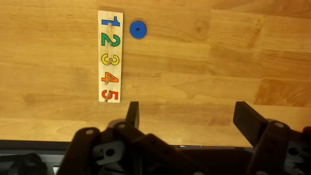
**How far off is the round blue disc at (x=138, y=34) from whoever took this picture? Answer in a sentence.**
I'd estimate 41.2 centimeters.

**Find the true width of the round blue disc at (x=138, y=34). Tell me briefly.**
The round blue disc at (x=138, y=34): about 3.9 centimeters.

